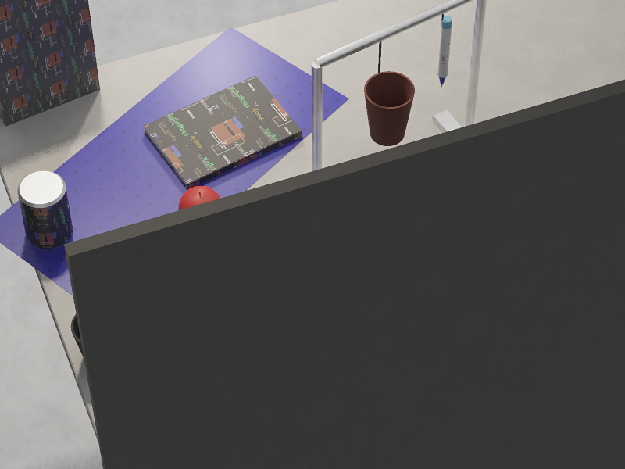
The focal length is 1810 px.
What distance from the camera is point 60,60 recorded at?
2.944 metres

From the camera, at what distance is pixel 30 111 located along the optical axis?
117.83 inches

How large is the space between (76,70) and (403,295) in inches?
31.48

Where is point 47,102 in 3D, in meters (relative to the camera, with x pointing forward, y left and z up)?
(2.998, 0.440, 0.220)

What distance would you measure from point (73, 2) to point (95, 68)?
0.531 feet

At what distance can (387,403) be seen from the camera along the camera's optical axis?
2680mm

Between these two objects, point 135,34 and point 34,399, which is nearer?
point 34,399

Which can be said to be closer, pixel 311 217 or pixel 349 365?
pixel 311 217

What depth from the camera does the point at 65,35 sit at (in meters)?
2.909

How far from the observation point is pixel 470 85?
2.835m

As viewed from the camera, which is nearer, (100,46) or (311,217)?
(311,217)

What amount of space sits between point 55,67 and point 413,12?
64.1 cm

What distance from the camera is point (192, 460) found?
2.598 m

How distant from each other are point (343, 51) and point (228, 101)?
0.449m

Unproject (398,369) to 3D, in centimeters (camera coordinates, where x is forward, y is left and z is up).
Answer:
(262.0, -12.5, -19.5)

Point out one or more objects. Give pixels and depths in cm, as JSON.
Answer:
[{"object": "can", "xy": [45, 209], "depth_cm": 274.8}, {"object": "cup", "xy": [388, 106], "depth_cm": 273.2}]

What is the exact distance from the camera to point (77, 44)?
2939 mm

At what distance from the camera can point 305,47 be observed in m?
3.104
